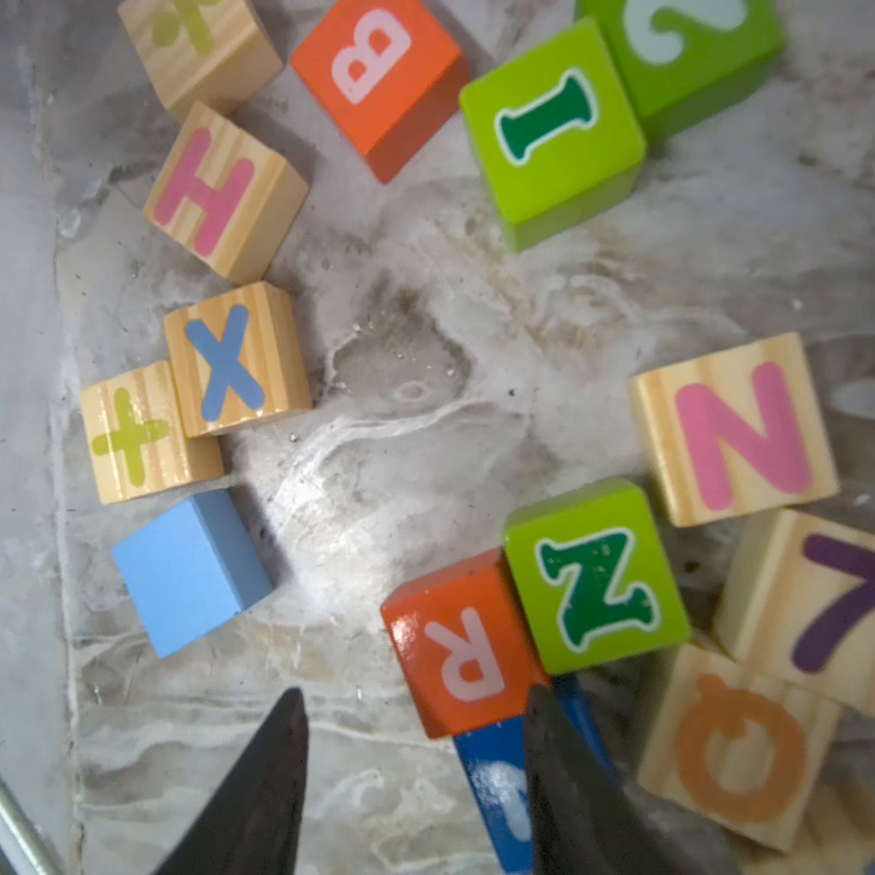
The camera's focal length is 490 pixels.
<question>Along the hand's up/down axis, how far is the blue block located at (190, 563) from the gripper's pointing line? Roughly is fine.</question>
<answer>Up by 7 millimetres</answer>
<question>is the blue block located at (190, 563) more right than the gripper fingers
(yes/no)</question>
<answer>No</answer>
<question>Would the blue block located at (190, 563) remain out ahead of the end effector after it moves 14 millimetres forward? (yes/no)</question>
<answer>Yes</answer>
